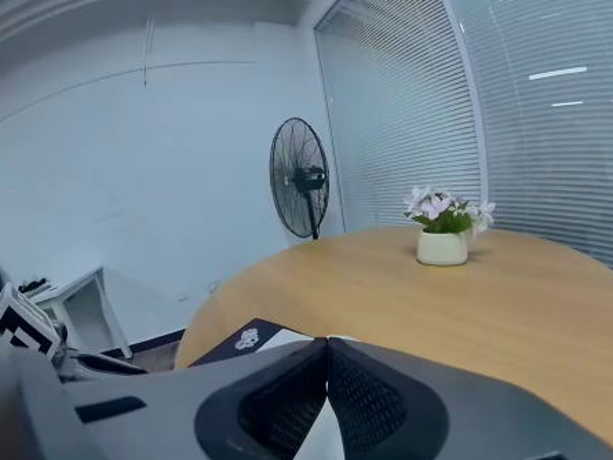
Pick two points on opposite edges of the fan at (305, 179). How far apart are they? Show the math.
True size ≈ 39.8 cm
Edges: (270, 179), (328, 179)
Size in pixels = 328 - 270 = 58 px
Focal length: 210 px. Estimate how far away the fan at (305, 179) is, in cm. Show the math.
Depth = focal length × true size / size in pixels = 210 × 39.8 / 58 = 144.1 cm
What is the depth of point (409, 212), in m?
0.510
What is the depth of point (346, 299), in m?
0.388
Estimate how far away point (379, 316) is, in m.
0.320
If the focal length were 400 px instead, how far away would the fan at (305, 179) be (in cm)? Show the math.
Depth = focal length × true size / size in pixels = 400 × 39.8 / 58 = 274.5 cm
